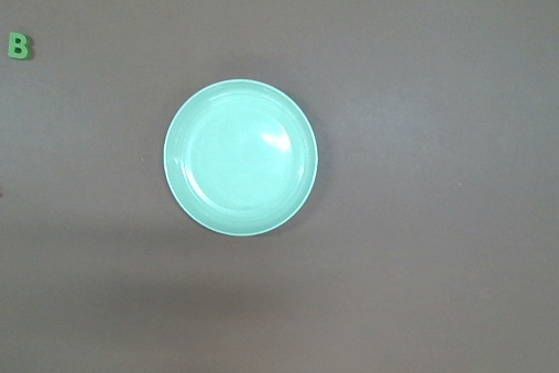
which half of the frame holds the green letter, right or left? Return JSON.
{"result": "left"}
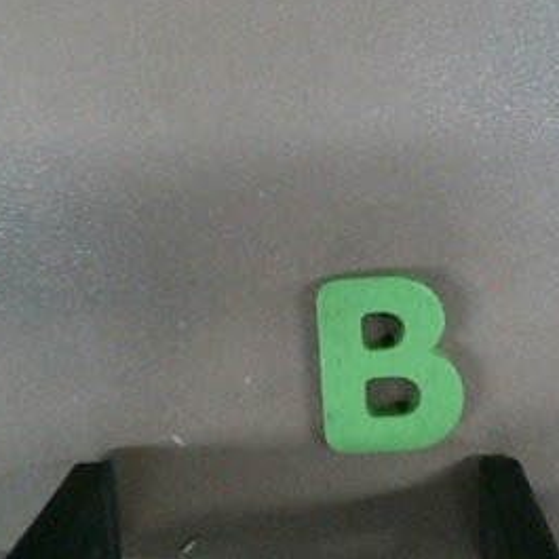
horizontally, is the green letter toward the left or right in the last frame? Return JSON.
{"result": "right"}
